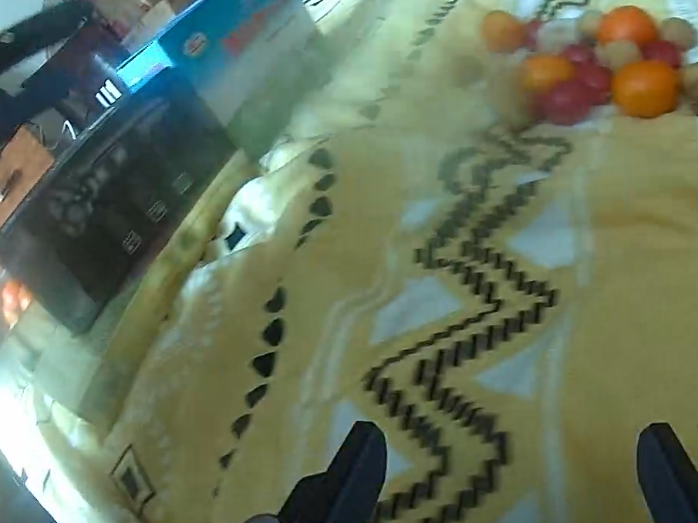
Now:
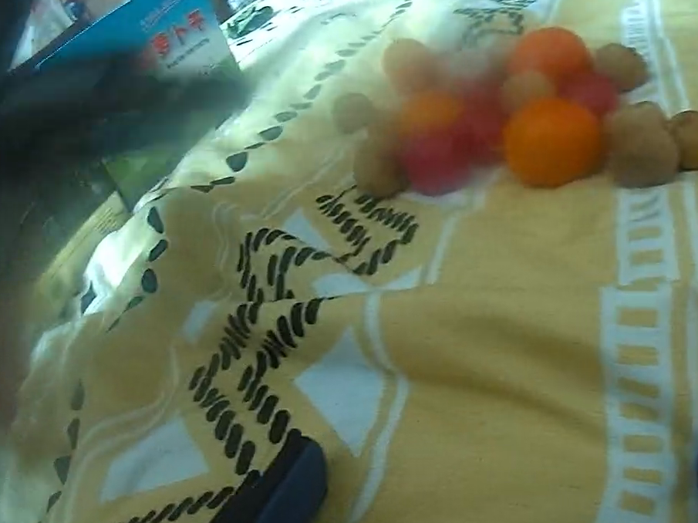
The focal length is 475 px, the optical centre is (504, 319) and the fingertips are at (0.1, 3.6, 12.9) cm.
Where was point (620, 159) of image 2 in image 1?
[694, 99]
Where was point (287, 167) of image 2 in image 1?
[423, 113]
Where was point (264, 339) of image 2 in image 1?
[480, 219]
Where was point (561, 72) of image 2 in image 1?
[641, 40]
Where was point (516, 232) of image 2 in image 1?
[640, 144]
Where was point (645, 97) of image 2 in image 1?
out of view
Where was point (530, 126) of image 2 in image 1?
[630, 80]
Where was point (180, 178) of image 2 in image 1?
[311, 130]
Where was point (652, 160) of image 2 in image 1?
out of view
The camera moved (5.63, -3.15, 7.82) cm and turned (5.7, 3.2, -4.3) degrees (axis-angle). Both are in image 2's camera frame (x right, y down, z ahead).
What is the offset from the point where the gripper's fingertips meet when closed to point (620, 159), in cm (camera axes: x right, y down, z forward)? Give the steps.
Same point in image 1: (694, 99)
Lens distortion: too large to triangulate
Depth by eye ≈ 14.9 cm
Right of the camera ≈ 3.9 cm
Down from the camera ≈ -5.4 cm
From the fingertips = (right, down, depth) - fingertips = (3.9, -5.4, 14.9) - (0.1, 3.6, 12.9) = (3.8, -9.0, 2.0) cm
Would closing now pinch that exact spot? no
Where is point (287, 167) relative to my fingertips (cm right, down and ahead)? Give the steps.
Same point in image 1: (423, 113)
Lens distortion: too large to triangulate
Depth by eye ≈ 23.4 cm
Right of the camera ≈ -12.0 cm
Down from the camera ≈ -8.5 cm
From the fingertips = (right, down, depth) - fingertips = (-12.0, -8.5, 23.4) - (0.1, 3.6, 12.9) = (-12.1, -12.1, 10.5) cm
Would closing now pinch that exact spot? no
